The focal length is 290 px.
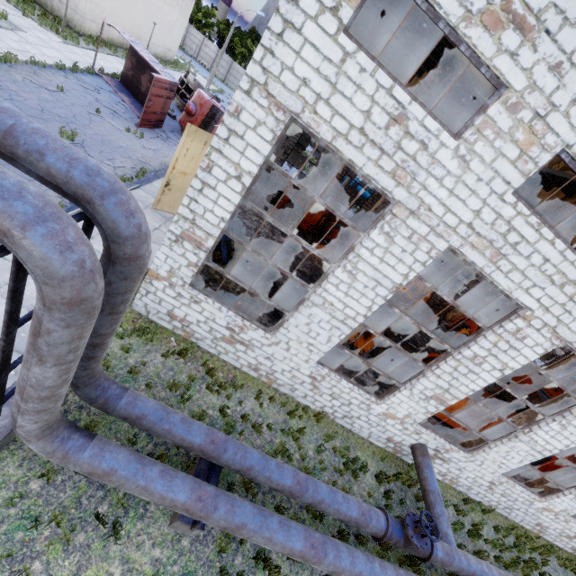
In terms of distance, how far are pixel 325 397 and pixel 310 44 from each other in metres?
9.43

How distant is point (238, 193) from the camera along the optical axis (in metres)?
6.55

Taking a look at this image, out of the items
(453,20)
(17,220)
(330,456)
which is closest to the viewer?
(17,220)

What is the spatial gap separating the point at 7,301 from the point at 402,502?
11809 millimetres

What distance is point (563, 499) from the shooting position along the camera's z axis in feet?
37.9

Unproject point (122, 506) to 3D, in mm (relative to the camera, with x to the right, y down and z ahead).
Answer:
(-3196, 4224, 5574)

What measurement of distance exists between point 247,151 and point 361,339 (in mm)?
10178

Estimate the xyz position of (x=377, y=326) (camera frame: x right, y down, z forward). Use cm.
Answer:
(407, 174, 1309)

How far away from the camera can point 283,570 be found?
6.46 m

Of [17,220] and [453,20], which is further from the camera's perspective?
[453,20]

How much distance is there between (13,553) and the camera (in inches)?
175

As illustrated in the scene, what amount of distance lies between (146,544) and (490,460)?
11.6 metres

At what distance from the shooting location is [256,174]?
253 inches

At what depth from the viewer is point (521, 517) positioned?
41.4 feet

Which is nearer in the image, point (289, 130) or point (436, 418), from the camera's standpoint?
point (436, 418)

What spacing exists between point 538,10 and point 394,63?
13.7 m

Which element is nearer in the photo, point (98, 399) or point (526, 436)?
point (98, 399)

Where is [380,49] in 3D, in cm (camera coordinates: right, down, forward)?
(493, -1273, 1540)

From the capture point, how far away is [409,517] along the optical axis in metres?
7.59

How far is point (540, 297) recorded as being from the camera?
278 inches

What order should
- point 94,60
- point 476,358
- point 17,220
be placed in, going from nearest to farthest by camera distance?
point 17,220 → point 476,358 → point 94,60

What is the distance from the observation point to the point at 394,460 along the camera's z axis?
11.0m

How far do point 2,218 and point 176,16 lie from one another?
42.8m
